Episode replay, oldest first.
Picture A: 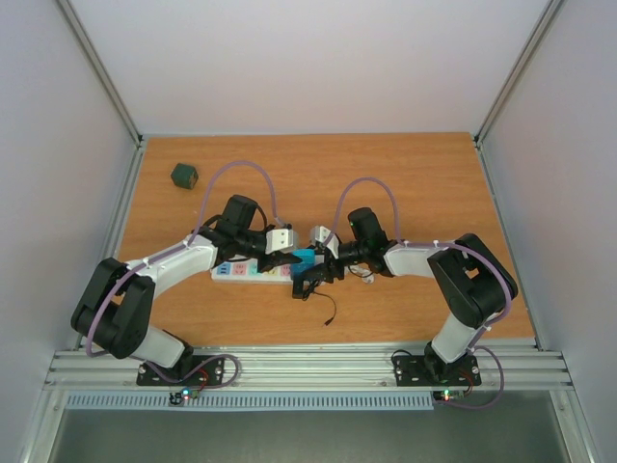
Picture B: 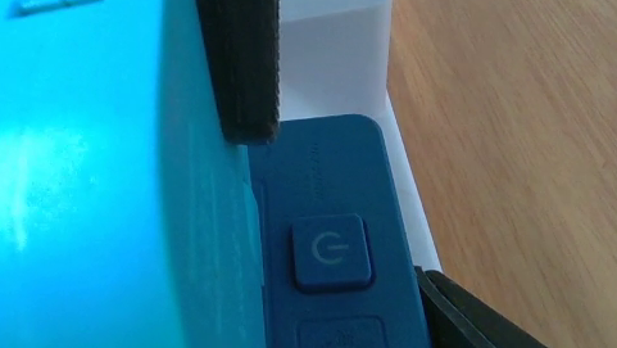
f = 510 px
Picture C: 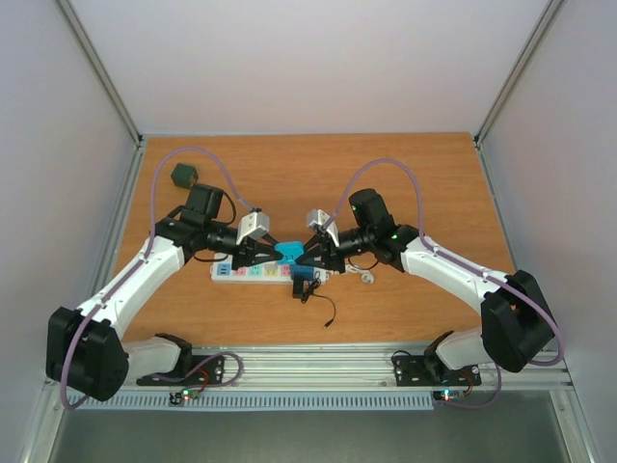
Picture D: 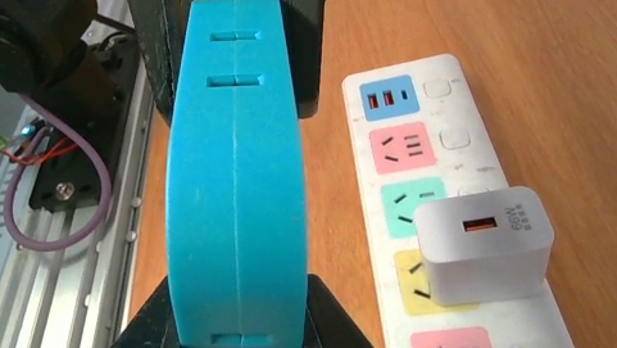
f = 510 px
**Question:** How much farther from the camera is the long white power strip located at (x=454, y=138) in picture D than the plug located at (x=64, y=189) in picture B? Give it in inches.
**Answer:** 10.4 inches

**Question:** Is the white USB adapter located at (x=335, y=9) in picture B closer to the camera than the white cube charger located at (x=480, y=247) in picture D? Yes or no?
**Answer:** yes

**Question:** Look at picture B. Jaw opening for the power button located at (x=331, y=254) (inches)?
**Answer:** roughly 0.4 inches

